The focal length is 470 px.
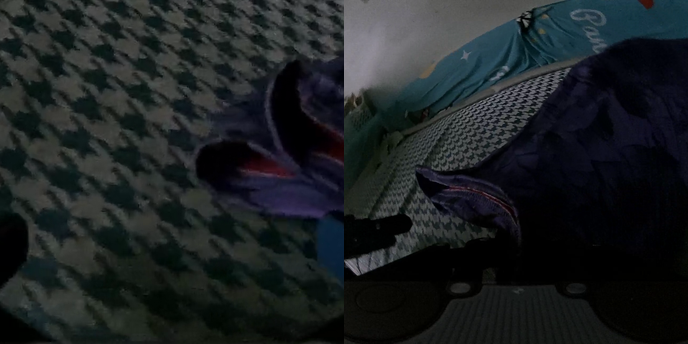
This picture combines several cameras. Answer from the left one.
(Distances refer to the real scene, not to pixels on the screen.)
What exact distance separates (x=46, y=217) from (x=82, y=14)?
13.7cm

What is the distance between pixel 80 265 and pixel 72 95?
0.089 m

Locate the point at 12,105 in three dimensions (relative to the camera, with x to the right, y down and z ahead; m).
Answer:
(-0.075, -0.030, 0.211)

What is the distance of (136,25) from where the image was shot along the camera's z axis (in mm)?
277

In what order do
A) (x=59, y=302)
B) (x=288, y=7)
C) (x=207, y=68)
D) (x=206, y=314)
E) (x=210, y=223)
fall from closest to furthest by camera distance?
(x=59, y=302)
(x=206, y=314)
(x=210, y=223)
(x=207, y=68)
(x=288, y=7)

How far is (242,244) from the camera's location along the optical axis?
21.8cm

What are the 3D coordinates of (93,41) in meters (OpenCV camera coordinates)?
(-0.045, -0.073, 0.255)

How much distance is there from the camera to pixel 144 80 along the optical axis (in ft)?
0.830

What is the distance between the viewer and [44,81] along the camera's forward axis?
226 millimetres

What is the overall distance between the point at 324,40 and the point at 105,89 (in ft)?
0.635

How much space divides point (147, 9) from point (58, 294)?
0.192 m

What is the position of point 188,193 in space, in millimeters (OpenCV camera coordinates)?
(8, 10, 222)

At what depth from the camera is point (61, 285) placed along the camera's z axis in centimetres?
17.6

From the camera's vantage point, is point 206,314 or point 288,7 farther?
point 288,7

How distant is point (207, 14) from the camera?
12.10 inches

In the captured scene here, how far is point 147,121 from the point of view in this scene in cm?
23.7

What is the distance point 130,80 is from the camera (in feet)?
0.818

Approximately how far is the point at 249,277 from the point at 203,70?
12.8 centimetres

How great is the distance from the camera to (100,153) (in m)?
0.217

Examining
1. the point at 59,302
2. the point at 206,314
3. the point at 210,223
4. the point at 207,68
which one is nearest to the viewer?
the point at 59,302

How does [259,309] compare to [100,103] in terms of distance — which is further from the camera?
[100,103]

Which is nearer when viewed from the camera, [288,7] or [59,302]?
[59,302]

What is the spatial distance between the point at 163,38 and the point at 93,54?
51mm
